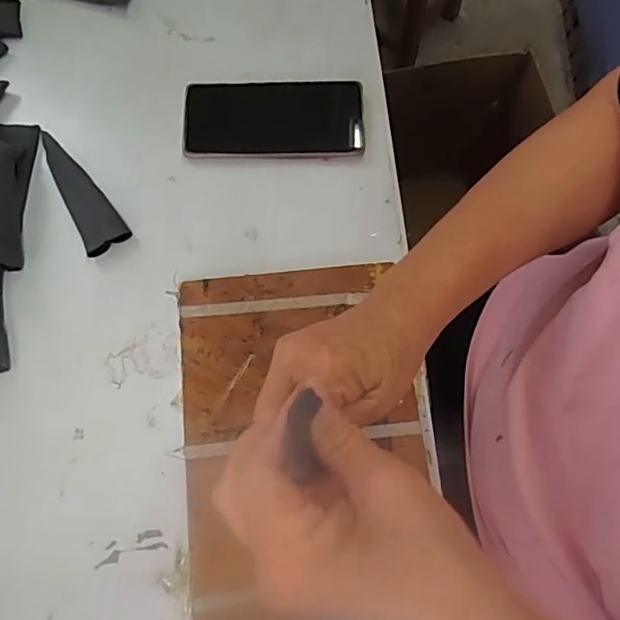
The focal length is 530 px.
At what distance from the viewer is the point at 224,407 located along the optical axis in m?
0.403

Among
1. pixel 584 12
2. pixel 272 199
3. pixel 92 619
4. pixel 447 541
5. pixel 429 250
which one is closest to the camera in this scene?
pixel 447 541

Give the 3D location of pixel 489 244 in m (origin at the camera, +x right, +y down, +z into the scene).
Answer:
(0.107, -0.039, 0.313)

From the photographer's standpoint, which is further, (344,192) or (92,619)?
(344,192)

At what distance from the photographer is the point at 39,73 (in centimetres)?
49.5

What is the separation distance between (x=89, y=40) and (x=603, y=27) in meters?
1.412

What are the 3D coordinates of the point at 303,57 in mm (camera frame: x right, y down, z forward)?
(-7, -276, 570)

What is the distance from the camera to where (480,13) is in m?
1.417

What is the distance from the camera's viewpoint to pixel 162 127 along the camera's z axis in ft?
1.595

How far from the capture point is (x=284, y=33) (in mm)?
570

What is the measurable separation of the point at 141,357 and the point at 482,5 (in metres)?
1.458

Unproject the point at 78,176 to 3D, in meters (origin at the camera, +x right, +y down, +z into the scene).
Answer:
(-0.196, -0.113, 0.443)

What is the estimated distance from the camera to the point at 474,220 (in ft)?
1.045

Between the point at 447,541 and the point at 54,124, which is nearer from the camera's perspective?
the point at 447,541

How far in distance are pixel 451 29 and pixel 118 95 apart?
47.75 inches

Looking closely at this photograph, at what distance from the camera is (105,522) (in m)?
0.393

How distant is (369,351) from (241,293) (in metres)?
0.185

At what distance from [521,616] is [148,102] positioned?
0.488m

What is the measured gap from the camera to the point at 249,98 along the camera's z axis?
0.486 m

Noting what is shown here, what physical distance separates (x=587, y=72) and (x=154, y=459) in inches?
58.67

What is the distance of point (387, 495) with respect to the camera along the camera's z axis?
19.2cm

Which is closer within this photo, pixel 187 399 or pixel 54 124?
pixel 187 399

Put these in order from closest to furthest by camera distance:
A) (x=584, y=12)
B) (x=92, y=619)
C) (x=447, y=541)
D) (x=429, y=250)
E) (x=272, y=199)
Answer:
(x=447, y=541)
(x=429, y=250)
(x=92, y=619)
(x=272, y=199)
(x=584, y=12)
